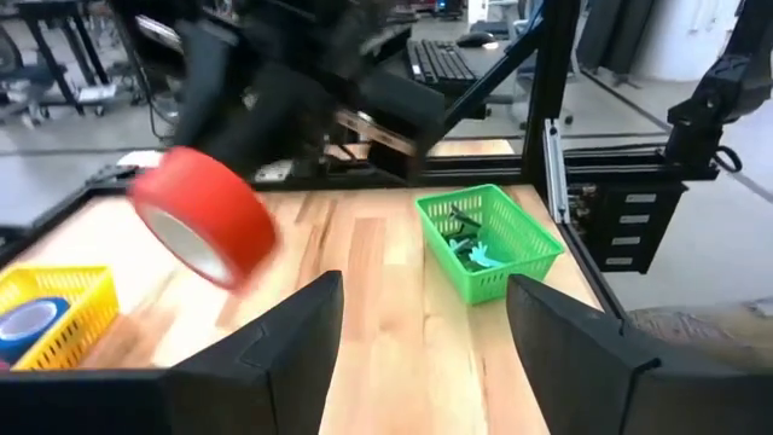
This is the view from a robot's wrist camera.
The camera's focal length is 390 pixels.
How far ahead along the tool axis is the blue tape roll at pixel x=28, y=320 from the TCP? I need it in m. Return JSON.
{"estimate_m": 0.215}
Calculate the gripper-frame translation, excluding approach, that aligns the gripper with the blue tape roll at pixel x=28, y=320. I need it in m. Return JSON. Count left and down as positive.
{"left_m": 0.354, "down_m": 0.158}
